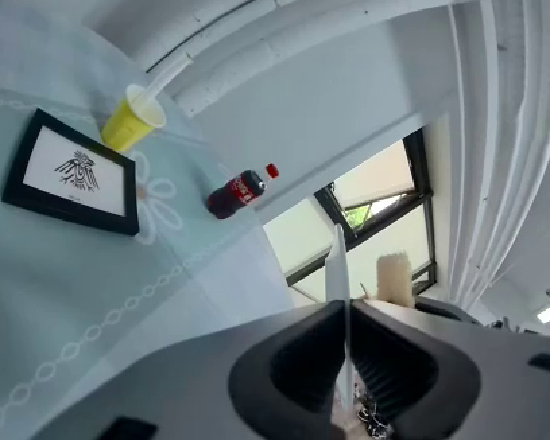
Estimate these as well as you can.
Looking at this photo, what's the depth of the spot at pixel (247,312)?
From the viewpoint of this photo, the spot at pixel (247,312) is 13.8 in away.

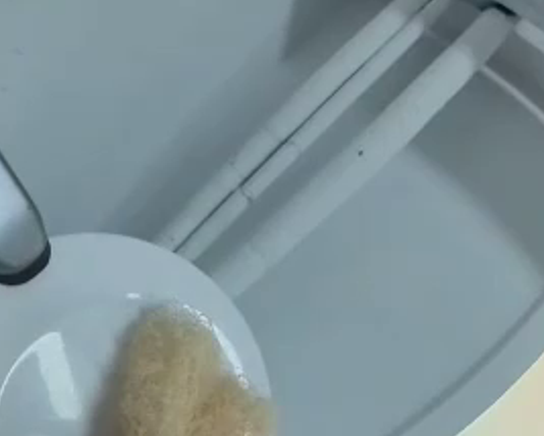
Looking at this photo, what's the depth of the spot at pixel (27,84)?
From the viewpoint of this photo, the spot at pixel (27,84) is 20.6 in away.

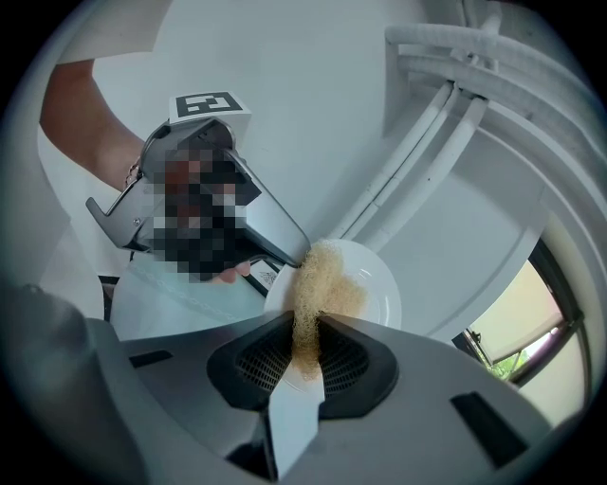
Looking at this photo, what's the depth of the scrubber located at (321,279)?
From the viewpoint of this photo, the scrubber located at (321,279) is 4.5 in away.

